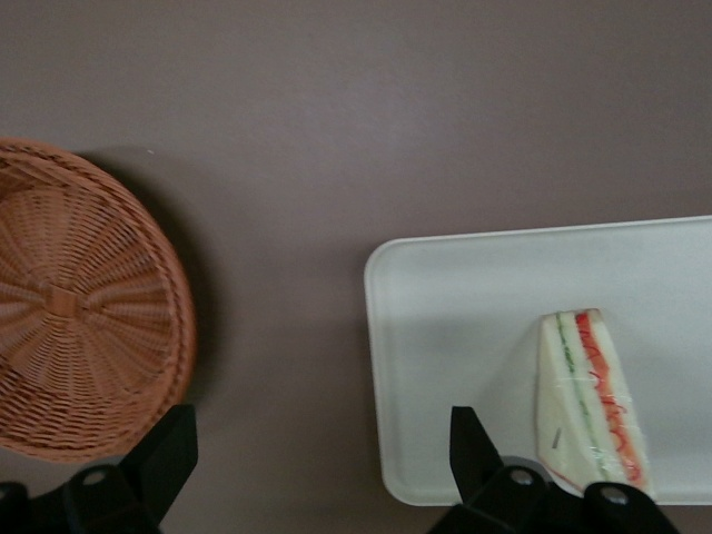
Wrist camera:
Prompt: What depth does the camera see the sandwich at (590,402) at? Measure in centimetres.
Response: 32.2cm

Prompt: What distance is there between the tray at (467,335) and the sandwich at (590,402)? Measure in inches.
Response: 4.3in

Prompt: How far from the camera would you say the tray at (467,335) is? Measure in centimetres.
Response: 38.8cm

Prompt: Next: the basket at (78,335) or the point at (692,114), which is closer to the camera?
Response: the point at (692,114)

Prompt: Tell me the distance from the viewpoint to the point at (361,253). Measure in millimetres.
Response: 383mm

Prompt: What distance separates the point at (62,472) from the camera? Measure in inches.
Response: 18.6in

